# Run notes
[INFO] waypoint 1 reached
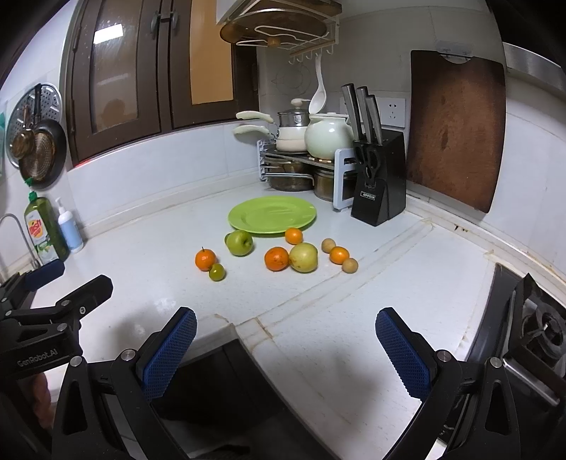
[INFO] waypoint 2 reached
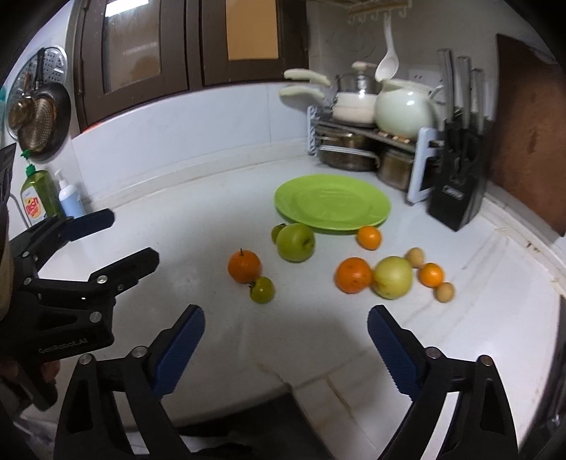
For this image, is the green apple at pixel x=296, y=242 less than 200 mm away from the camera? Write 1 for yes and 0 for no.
0

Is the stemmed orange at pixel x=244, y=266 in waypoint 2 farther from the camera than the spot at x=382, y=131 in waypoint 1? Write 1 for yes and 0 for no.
0

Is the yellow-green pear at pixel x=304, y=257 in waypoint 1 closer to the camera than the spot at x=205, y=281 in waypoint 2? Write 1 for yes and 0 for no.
0

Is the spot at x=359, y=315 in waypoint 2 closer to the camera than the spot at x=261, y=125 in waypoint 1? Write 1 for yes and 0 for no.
1

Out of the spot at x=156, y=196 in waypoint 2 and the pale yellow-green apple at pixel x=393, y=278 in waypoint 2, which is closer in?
the pale yellow-green apple at pixel x=393, y=278 in waypoint 2

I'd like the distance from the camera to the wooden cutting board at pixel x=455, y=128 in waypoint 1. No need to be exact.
352 mm

